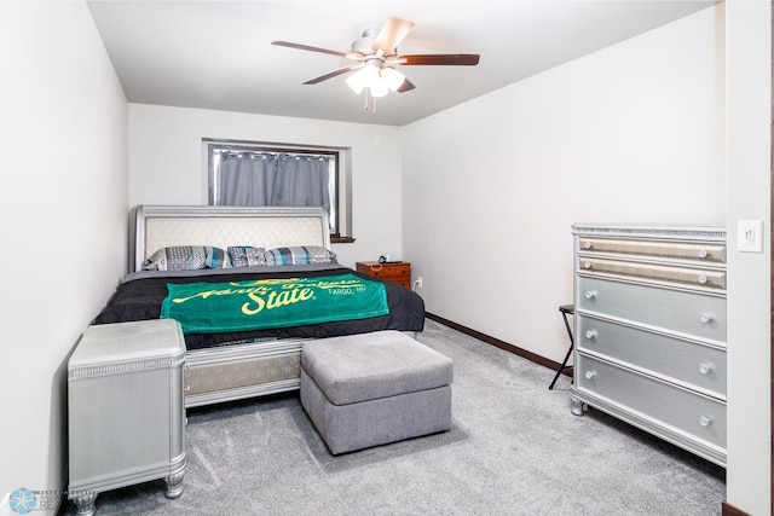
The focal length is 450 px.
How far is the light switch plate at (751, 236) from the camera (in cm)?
166.4
